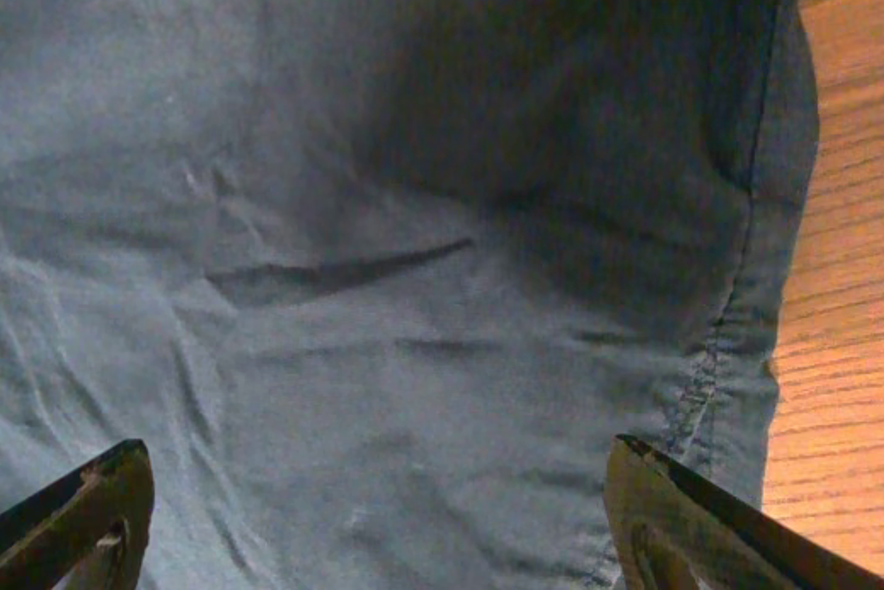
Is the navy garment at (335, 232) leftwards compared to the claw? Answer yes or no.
yes
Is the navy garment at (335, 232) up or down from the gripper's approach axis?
up
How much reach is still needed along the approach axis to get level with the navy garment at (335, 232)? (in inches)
2.8 in
